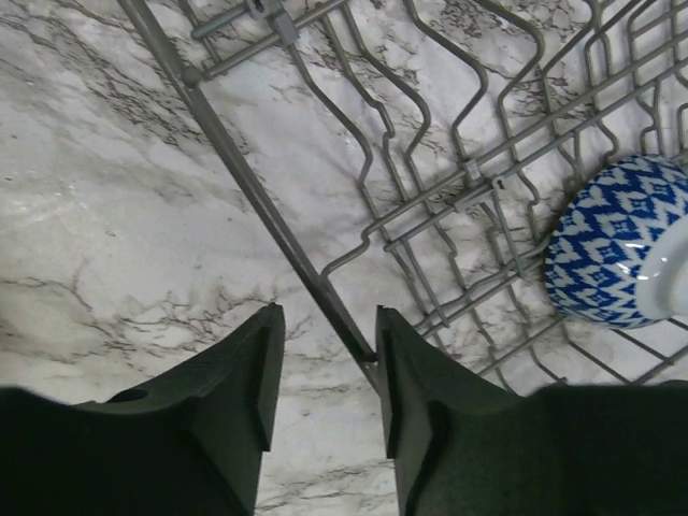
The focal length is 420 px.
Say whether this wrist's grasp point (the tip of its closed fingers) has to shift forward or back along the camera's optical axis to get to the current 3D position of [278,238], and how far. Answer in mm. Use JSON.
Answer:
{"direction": "forward", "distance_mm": 70}

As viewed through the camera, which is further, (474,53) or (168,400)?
(474,53)

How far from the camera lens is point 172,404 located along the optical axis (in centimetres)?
6.4

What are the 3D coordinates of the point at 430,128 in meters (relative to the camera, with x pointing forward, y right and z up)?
(0.221, 0.044, 0.071)

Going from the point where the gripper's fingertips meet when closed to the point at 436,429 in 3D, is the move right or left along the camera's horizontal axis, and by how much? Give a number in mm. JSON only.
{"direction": "right", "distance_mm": 19}

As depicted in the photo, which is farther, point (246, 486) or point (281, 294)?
point (281, 294)

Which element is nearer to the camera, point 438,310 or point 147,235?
point 147,235

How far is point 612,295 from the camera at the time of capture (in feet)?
0.796

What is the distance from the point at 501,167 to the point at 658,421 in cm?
22.9

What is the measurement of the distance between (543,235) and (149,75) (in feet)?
0.791

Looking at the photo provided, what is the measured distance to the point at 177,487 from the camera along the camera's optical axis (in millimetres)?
64

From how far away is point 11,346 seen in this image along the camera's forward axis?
0.198 metres

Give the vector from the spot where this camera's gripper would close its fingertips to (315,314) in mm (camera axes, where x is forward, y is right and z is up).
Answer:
(94, -12, -11)

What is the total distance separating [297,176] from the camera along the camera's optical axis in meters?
0.209

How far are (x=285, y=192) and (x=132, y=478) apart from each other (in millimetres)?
169

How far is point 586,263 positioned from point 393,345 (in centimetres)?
18.7

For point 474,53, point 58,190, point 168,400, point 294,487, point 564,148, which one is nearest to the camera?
point 168,400

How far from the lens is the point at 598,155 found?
0.261m

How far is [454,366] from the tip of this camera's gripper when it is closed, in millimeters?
64

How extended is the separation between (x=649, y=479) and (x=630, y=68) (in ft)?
0.921

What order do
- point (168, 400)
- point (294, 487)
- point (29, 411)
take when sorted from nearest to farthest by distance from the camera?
point (29, 411) → point (168, 400) → point (294, 487)

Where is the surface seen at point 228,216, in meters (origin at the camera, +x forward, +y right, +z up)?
(0.206, -0.058, 0.023)

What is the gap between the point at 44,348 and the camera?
20.3cm

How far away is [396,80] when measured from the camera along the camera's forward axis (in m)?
0.201

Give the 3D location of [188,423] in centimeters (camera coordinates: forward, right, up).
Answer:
(6.3, -2.4, -2.4)

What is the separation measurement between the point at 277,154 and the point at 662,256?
21.2 cm

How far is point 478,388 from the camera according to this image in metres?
0.077
